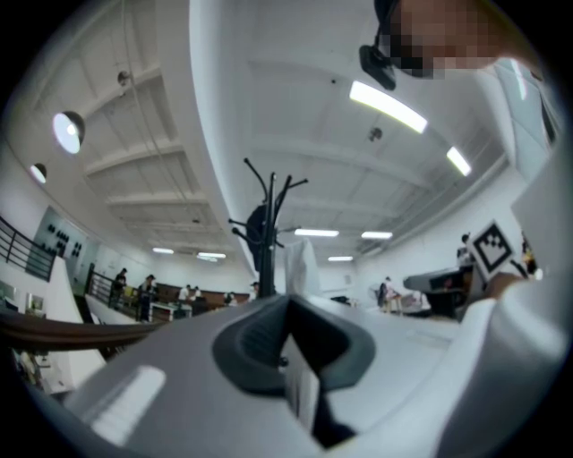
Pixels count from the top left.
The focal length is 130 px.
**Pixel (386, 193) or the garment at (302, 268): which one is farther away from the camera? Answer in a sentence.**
Pixel (386, 193), it's more distant.

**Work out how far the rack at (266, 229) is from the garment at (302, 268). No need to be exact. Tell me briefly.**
19 cm

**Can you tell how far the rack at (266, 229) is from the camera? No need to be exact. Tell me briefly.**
47 cm, roughly.

